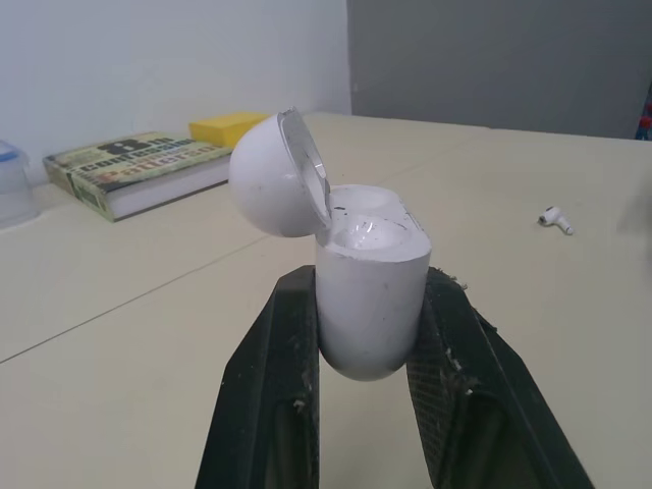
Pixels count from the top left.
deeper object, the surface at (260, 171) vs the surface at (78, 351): The surface at (78, 351)
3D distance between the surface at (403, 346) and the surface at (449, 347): 0.5 inches
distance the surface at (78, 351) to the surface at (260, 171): 8.9 inches
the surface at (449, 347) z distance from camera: 2.5 inches
